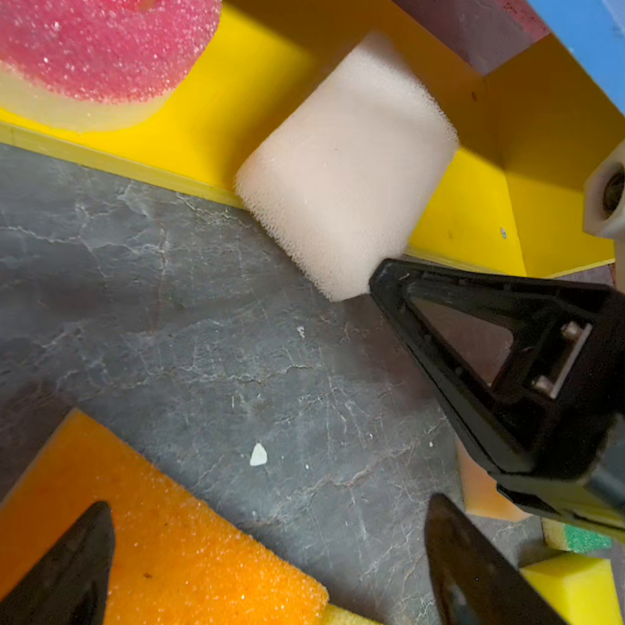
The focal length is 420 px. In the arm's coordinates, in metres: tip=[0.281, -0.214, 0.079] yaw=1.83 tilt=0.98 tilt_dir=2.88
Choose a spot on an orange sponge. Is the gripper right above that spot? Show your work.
Orange sponge: at (181, 556)
Going straight down, the gripper lands at: (171, 500)
Offset right in the image ≈ 0.005 m
Offset up in the image ≈ -0.015 m
Image right, in the arm's axes = (cos(yaw), sin(yaw)) = (cos(1.83), sin(1.83)) = (-0.256, 0.967)
Image up, in the arm's axes = (-sin(yaw), cos(yaw)) = (-0.967, -0.256)
Move = offset right × image right + offset up × image up = 0.005 × (-0.256, 0.967) + (-0.015) × (-0.967, -0.256) = (0.013, 0.009) m
Target = tip + move = (0.281, -0.214) + (0.013, 0.009) = (0.294, -0.205) m
Length of the move = √(0.013² + 0.009²) = 0.016 m
Lined up (within 0.02 m)? 0.016 < 0.02, so yes
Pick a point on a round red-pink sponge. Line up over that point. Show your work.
Round red-pink sponge: at (60, 10)
Going straight down, the gripper lands at: (171, 500)
Offset right in the image ≈ -0.057 m
Offset up in the image ≈ 0.125 m
Image right, in the arm's axes = (cos(yaw), sin(yaw)) = (cos(1.83), sin(1.83)) = (-0.256, 0.967)
Image up, in the arm's axes = (-sin(yaw), cos(yaw)) = (-0.967, -0.256)
Move = offset right × image right + offset up × image up = -0.057 × (-0.256, 0.967) + 0.125 × (-0.967, -0.256) = (-0.106, -0.087) m
Target = tip + move = (0.281, -0.214) + (-0.106, -0.087) = (0.175, -0.301) m
Length of the move = √((-0.106)² + (-0.087)²) = 0.137 m
Lined up before the move (within 0.02 m)? 0.137 ≥ 0.02, so no
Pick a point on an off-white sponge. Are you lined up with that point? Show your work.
Off-white sponge: at (349, 165)
Going straight down, the gripper lands at: (171, 500)
Offset right in the image ≈ 0.062 m
Offset up in the image ≈ 0.124 m
Image right, in the arm's axes = (cos(yaw), sin(yaw)) = (cos(1.83), sin(1.83)) = (-0.256, 0.967)
Image up, in the arm's axes = (-sin(yaw), cos(yaw)) = (-0.967, -0.256)
Move = offset right × image right + offset up × image up = 0.062 × (-0.256, 0.967) + 0.124 × (-0.967, -0.256) = (-0.136, 0.028) m
Target = tip + move = (0.281, -0.214) + (-0.136, 0.028) = (0.145, -0.186) m
Length of the move = √((-0.136)² + 0.028²) = 0.139 m
Lined up (within 0.02 m)? 0.139 ≥ 0.02, so no
